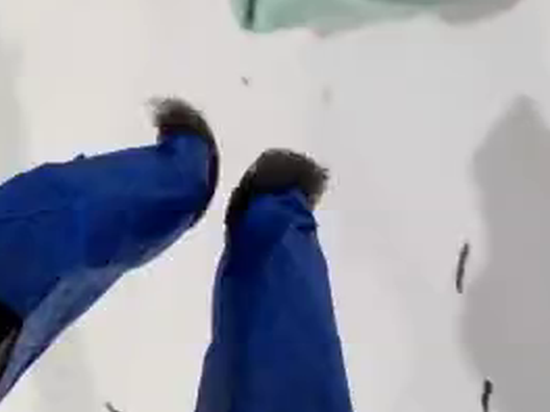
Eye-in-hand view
Next: the spot at pixel 407,63 or the spot at pixel 146,80, which is closer to the camera? Tell me briefly.

The nearer one is the spot at pixel 407,63.

How much is the distance from the spot at pixel 121,117 to the spot at pixel 192,248? Tell me briefly.

Estimated: 55 mm.

Estimate the camera's range to the spot at pixel 409,192. Tell me briefly.

I'd say 228 mm.

How distant is the spot at pixel 409,192 from the spot at pixel 146,80? Tell me briefly.

Looks like 118 mm.

Can you tell me which is farther away, the spot at pixel 486,115 or the spot at pixel 192,248? Tell me briefly.

My answer is the spot at pixel 192,248.

